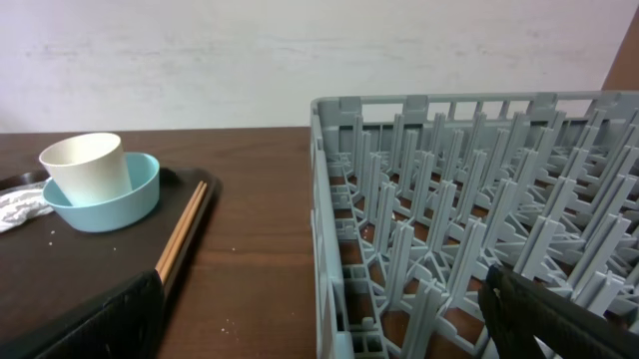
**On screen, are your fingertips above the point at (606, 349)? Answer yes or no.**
Yes

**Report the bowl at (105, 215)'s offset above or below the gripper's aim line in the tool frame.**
Down by 0.108 meters

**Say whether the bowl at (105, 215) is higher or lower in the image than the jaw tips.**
Higher

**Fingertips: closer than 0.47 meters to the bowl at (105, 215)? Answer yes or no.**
Yes

